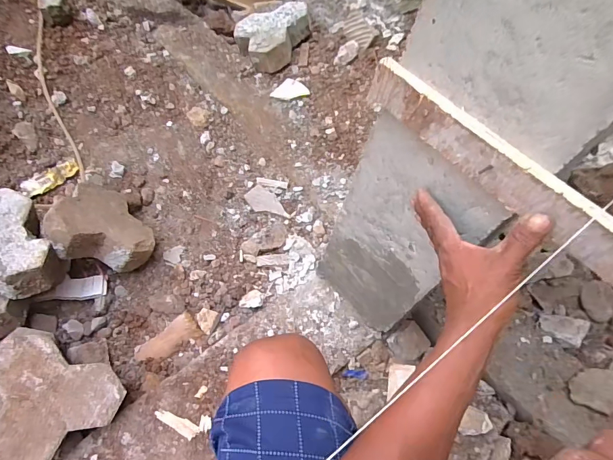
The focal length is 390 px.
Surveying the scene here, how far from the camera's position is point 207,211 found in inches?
34.22

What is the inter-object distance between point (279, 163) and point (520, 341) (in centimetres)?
61.3

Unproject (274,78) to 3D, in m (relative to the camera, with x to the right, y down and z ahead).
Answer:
(-0.097, -0.397, 1.105)

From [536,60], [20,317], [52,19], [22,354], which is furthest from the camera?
[52,19]

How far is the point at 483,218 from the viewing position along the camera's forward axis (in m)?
0.441

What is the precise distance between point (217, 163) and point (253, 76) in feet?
0.991

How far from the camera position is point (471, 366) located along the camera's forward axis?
14.38 inches

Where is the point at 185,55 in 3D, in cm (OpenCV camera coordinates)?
(-34.7, -48.1, 112.6)

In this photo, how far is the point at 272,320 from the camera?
28.76 inches

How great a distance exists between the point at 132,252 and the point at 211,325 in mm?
199

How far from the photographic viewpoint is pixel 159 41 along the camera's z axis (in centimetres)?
114.7

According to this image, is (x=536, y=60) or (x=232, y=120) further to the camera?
(x=232, y=120)

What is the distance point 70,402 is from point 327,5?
121.5cm

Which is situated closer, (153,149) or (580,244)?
(580,244)

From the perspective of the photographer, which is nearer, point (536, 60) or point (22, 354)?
point (536, 60)

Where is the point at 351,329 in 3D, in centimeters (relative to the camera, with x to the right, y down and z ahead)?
(8.0, 18.8, 74.3)

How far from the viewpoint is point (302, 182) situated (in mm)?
932

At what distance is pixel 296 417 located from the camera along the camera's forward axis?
373 millimetres

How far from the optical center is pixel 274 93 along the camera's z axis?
1.065m

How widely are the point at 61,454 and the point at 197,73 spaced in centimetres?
95.9

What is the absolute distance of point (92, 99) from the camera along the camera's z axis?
0.975 meters

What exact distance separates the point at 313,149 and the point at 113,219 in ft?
1.629

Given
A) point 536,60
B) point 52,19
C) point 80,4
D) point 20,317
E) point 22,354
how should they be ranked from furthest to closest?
1. point 80,4
2. point 52,19
3. point 20,317
4. point 22,354
5. point 536,60
